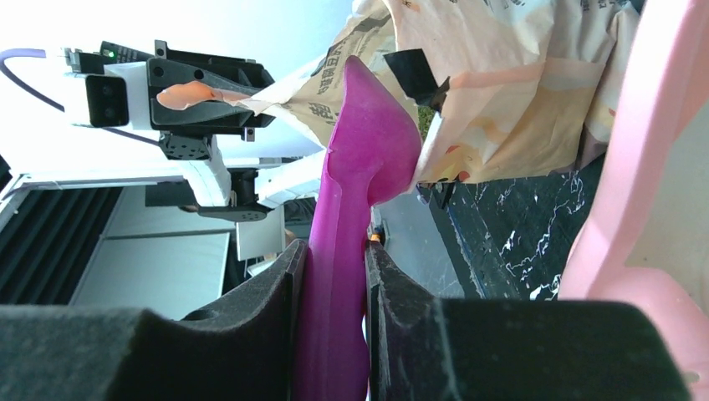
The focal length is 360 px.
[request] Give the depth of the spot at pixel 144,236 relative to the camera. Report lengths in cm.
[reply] about 328.1 centimetres
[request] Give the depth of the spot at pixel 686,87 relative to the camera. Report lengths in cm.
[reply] about 9.1 centimetres
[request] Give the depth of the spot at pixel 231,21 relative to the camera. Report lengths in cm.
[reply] about 70.7 centimetres
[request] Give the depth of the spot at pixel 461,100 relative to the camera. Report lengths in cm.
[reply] about 15.6 centimetres
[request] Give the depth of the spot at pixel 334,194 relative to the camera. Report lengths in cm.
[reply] about 15.1 centimetres
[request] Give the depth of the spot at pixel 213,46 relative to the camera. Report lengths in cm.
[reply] about 73.6 centimetres
